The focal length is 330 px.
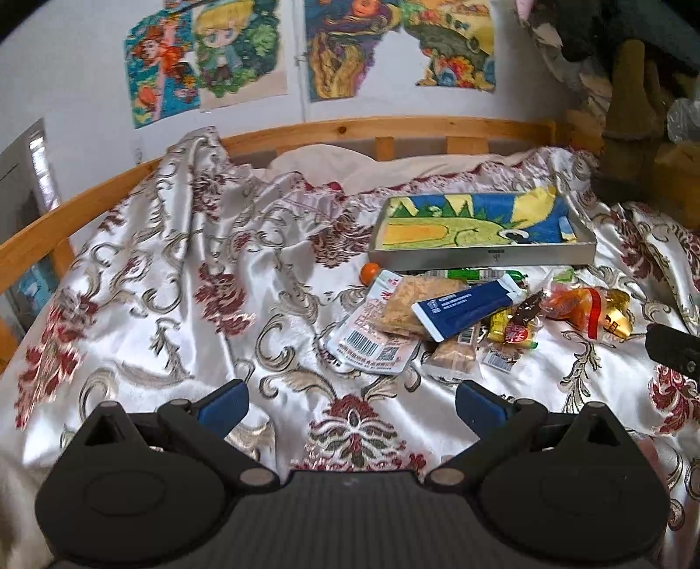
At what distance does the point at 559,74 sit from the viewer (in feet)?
1.796

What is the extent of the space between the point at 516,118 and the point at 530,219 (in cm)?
44.9

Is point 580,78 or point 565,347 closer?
point 565,347

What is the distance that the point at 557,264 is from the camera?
1.310ft

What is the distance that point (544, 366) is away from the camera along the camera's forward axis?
0.283 metres

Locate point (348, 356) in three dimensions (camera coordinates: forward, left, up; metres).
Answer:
(0.330, 0.004, -0.054)

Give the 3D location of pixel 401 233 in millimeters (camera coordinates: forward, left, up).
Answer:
(572, -88, 127)

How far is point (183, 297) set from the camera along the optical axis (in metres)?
0.378

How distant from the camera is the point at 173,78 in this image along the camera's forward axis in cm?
65.6

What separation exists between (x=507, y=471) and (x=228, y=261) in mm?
520

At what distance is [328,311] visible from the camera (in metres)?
0.392

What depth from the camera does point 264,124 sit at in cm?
76.6

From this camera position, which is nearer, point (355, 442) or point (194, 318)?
point (355, 442)

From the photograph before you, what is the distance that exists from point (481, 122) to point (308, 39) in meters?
0.511

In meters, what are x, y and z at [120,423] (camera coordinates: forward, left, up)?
(0.067, 0.063, -0.033)

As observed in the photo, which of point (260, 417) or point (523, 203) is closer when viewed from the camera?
point (260, 417)

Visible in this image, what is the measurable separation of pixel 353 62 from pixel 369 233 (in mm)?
518

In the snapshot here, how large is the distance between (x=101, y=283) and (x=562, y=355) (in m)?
0.546

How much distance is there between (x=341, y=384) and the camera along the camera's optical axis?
286 mm

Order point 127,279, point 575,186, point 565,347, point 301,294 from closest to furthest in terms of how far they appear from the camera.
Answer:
point 565,347 → point 127,279 → point 301,294 → point 575,186

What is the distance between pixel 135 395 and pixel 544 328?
16.27 inches

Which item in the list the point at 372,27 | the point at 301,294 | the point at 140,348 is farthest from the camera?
the point at 372,27

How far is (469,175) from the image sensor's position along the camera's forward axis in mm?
680
